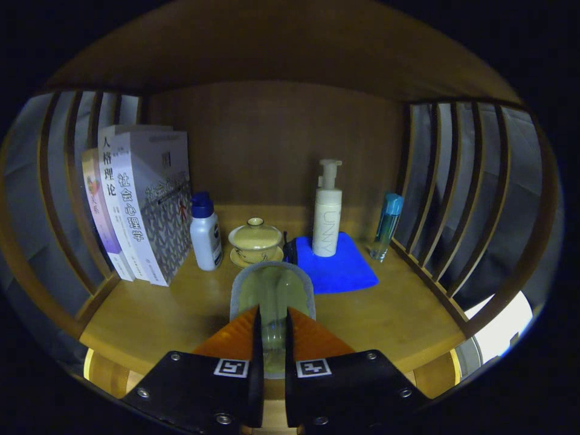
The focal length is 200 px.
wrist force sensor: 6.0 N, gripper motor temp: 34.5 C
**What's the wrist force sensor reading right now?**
The wrist force sensor reads 6.0 N.

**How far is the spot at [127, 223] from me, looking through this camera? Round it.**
19cm from the camera.

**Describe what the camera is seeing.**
A gripper is in front of a wooden shelf with slatted sides that holds books, a few bottles, a lidded cup and a blue cloth.

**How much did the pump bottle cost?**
Can't tell from a photo

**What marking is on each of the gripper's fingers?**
A black-and-white square tag

